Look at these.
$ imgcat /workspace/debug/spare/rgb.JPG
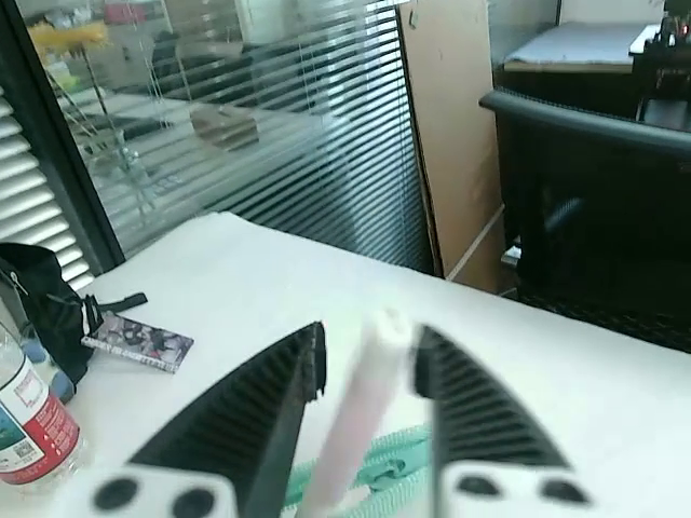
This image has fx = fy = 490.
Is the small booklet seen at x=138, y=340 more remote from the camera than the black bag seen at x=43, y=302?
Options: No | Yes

Yes

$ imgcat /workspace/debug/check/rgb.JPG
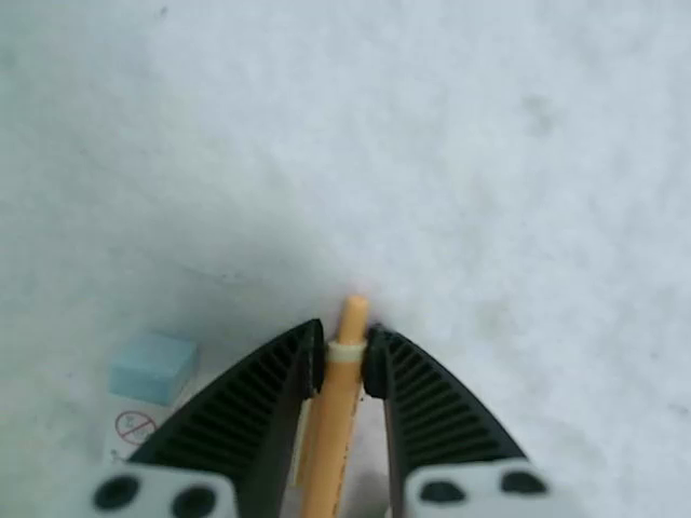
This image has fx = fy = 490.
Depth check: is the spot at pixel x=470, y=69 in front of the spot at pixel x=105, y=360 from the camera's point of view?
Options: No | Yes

Yes

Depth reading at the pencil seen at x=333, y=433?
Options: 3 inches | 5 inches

5 inches

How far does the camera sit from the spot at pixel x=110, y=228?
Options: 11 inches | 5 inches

5 inches

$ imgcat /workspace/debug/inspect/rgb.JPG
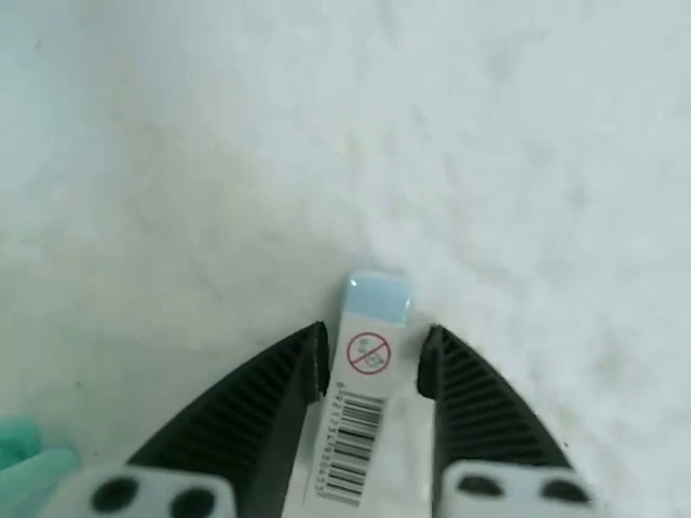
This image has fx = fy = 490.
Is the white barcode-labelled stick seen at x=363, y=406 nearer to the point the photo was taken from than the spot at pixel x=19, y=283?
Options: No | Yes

Yes

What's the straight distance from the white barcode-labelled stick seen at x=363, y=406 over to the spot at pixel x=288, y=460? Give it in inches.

1 inch

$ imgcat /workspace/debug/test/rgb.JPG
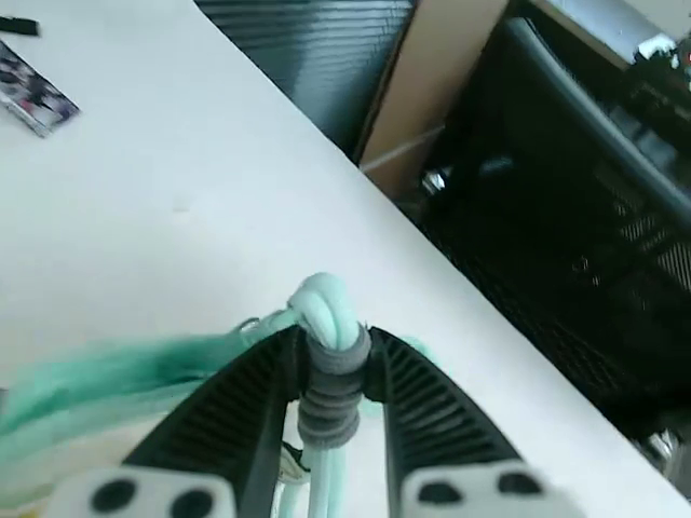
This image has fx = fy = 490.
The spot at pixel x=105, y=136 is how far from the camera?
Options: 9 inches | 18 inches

18 inches

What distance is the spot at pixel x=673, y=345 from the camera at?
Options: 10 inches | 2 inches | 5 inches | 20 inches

20 inches

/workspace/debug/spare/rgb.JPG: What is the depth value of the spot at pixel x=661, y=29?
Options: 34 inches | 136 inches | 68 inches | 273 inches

34 inches

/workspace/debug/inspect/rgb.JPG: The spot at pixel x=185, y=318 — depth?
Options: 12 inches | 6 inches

6 inches

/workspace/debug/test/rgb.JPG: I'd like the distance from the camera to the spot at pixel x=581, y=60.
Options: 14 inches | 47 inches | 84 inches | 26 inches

47 inches

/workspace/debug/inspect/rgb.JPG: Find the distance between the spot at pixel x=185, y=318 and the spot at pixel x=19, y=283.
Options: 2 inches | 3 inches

2 inches

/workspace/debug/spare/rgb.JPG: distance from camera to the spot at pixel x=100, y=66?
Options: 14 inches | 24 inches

24 inches

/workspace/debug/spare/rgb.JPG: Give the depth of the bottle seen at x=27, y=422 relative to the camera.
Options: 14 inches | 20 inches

14 inches

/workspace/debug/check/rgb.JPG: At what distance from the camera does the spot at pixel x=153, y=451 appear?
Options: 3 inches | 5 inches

3 inches

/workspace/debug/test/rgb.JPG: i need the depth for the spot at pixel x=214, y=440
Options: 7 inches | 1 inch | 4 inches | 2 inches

4 inches

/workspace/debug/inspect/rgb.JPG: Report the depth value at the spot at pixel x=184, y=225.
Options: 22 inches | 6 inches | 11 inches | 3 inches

6 inches

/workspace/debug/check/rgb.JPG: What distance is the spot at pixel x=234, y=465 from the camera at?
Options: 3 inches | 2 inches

3 inches

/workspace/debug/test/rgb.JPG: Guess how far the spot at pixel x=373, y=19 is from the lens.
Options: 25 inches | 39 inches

39 inches

